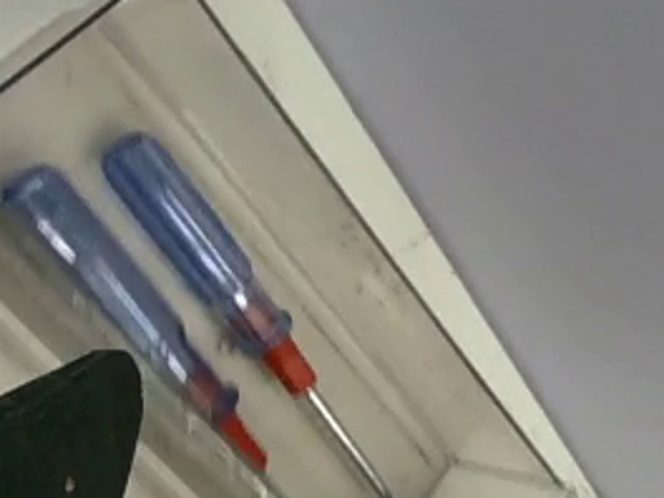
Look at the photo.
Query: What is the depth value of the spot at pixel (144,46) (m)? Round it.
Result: ~0.33m
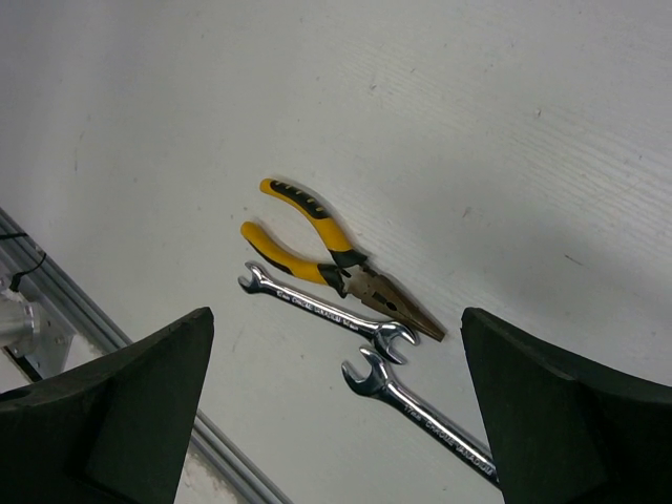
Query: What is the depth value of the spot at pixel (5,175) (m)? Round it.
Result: ~0.49m
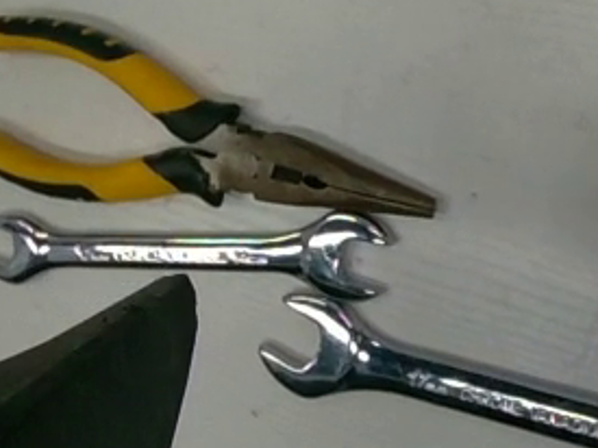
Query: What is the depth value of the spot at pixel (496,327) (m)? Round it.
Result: ~0.26m
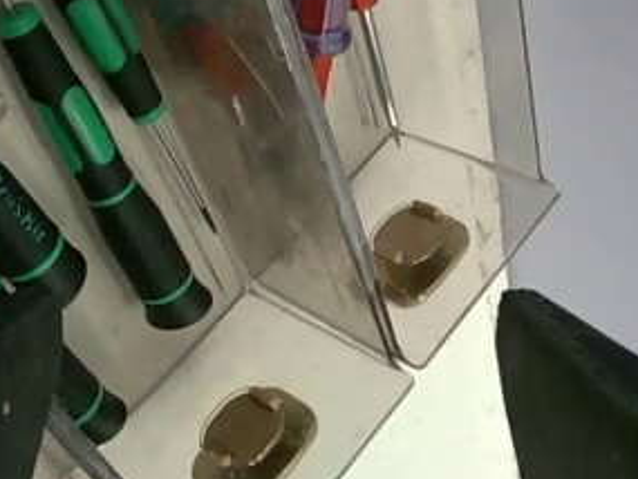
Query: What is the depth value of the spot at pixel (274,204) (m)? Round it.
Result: ~0.25m
